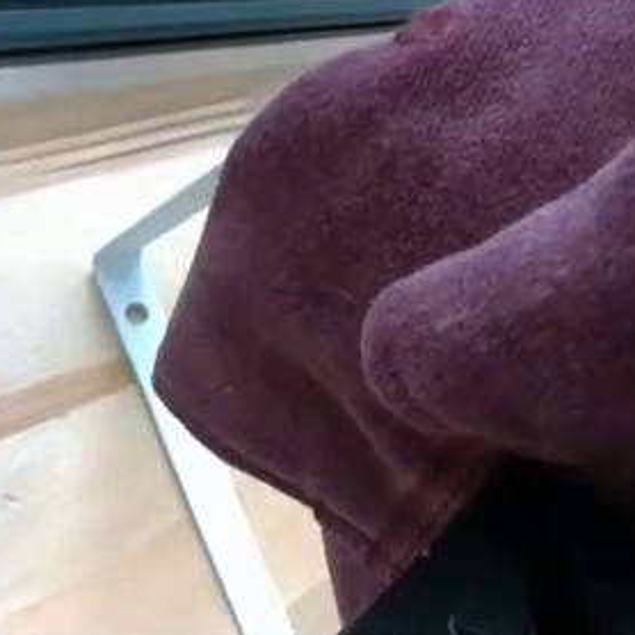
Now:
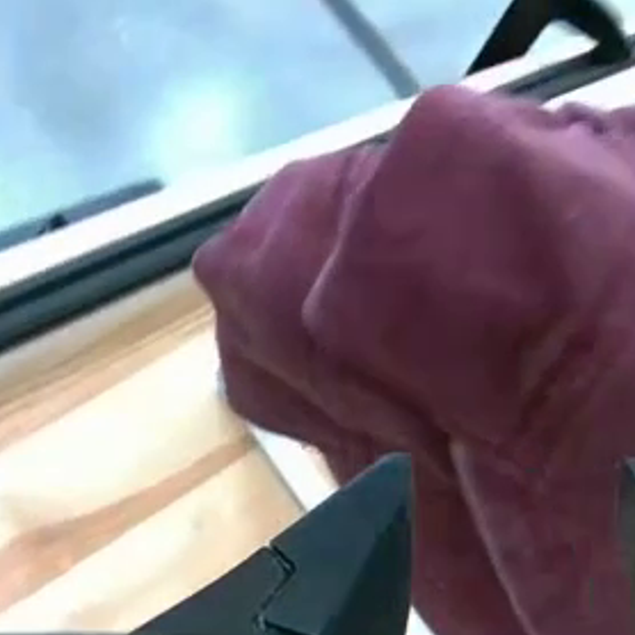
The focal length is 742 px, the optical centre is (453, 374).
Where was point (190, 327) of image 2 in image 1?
[68, 159]
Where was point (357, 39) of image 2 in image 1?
out of view
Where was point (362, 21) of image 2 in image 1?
out of view
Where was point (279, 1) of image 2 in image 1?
out of view
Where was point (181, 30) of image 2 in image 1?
out of view
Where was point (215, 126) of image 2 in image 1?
out of view
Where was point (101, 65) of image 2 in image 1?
out of view
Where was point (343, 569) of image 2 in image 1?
on the gripper
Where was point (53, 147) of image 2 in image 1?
out of view
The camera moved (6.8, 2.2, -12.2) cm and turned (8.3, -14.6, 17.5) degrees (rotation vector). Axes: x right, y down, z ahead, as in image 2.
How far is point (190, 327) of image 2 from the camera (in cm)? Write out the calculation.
Match in image 1: (68, 159)
Lens distortion: small
Corrected for the turn = (68, 159) rotated by (-8.3, 14.6, -17.5) degrees = (262, 369)
Shift in x = 262 - 190 = 72 px
Pixels from centre = 262 - 453 = -191 px
Depth = (focal length * move right - pixels from centre * move ahead) / shift = (742 * 6.8 - (-191) * (-12.2)) / 72 = (5045.6 - 2330.2) / 72 = 2715.4 / 72 = 37.7 cm
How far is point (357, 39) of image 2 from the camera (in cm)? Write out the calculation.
Match in image 1: out of view, so can't triangulate
Depth ~ 187.9 cm
